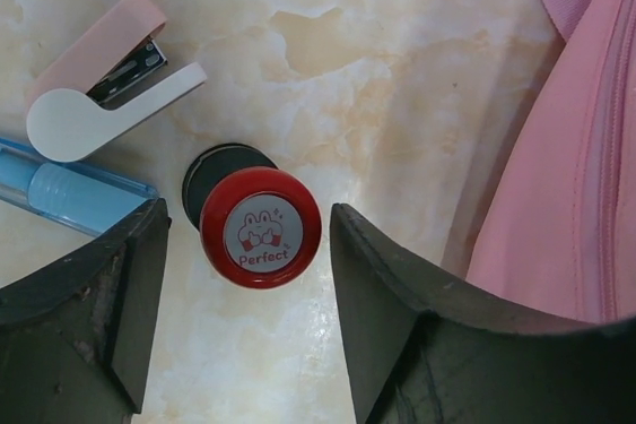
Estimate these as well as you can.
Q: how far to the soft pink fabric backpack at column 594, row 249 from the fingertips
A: 12.2 cm
